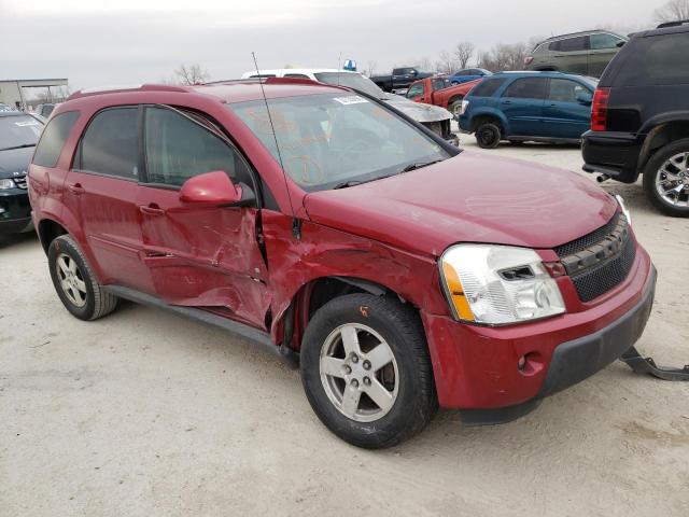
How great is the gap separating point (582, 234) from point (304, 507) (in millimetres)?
1643

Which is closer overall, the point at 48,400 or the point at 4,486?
the point at 4,486

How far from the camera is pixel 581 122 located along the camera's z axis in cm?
1088

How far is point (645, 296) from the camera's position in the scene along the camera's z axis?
2.73 m

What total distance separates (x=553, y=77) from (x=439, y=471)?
1017cm

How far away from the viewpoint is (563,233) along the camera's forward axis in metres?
2.46

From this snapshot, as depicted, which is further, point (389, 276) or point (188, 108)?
point (188, 108)

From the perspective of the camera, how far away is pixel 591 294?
2.46 meters

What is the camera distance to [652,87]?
6031 mm

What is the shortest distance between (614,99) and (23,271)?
6459mm

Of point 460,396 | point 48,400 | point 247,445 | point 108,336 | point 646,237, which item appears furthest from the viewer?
point 646,237

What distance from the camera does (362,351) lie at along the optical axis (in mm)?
2693

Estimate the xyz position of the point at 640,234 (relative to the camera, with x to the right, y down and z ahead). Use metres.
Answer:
(2.85, -0.23, 5.69)

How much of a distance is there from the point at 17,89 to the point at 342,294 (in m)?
68.3

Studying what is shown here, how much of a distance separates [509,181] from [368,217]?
0.88m

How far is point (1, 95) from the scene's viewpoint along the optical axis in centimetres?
5950

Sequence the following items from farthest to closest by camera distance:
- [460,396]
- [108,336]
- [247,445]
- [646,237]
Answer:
[646,237], [108,336], [247,445], [460,396]

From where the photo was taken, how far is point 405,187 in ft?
9.42

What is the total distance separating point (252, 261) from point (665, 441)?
214cm

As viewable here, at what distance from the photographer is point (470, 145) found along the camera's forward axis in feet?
44.7

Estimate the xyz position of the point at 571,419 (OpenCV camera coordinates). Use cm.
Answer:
(112, 80, 292)

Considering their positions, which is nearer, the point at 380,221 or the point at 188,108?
the point at 380,221

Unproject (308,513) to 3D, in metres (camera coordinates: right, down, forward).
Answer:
(-0.15, 1.04, 2.42)
